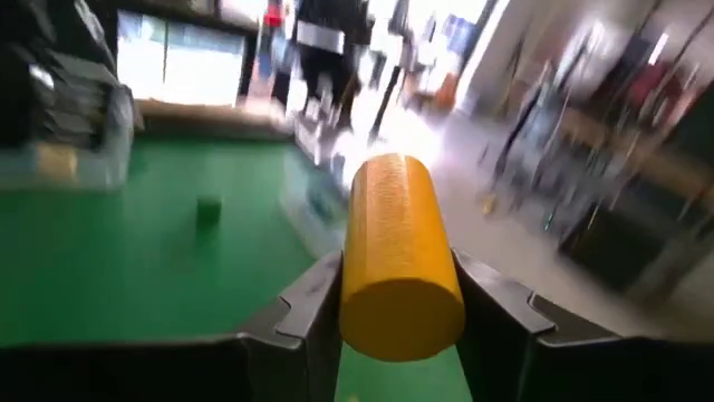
Q: The yellow block near (403,303) width in centimeters? Reply in plain English.
A: About 2.6 cm, judging by the image.
Q: distance camera the yellow block near (403,303)
(in centimeters) Reply in plain English.
A: The yellow block near (403,303) sits about 8.1 cm away.
